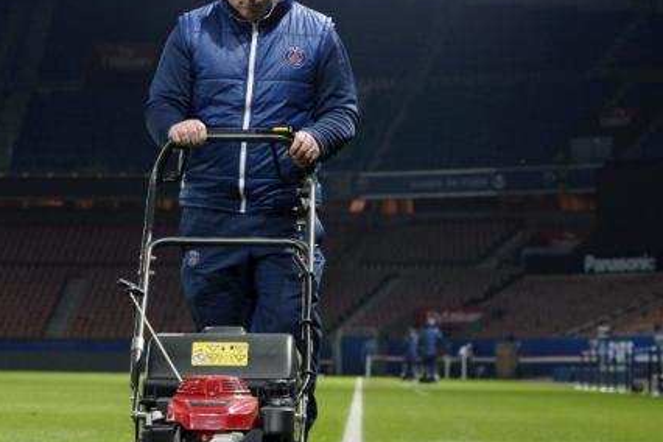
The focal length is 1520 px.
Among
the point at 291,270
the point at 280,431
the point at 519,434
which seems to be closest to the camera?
the point at 280,431

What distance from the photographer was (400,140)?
51496 millimetres

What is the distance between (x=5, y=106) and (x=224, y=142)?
49773 mm

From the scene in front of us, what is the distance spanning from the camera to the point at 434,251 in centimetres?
5188

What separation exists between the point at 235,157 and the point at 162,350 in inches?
40.3

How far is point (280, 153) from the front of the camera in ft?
19.8

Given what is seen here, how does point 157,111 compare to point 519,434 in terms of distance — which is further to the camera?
point 519,434

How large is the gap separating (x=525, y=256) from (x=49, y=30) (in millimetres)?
19679

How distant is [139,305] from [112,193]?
46646 millimetres

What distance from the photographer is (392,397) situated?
77.5 feet

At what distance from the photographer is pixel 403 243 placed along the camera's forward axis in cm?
5267

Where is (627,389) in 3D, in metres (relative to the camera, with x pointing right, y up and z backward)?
(5.80, -3.31, -30.21)

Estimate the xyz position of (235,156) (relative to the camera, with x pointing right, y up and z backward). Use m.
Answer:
(-0.38, 0.26, -6.02)

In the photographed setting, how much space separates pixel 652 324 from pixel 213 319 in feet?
117

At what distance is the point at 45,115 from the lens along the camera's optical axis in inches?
2117

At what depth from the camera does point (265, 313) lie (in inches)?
237

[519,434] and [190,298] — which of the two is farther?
[519,434]

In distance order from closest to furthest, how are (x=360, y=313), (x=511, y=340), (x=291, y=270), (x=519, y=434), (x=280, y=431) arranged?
(x=280, y=431)
(x=291, y=270)
(x=519, y=434)
(x=511, y=340)
(x=360, y=313)

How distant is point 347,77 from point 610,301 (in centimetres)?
3925

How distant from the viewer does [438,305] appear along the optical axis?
48.1 meters

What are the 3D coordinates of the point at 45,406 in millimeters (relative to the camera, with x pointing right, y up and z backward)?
(-3489, -2275, -18451)

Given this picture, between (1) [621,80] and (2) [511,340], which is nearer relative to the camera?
(2) [511,340]

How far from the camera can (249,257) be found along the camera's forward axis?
603 centimetres
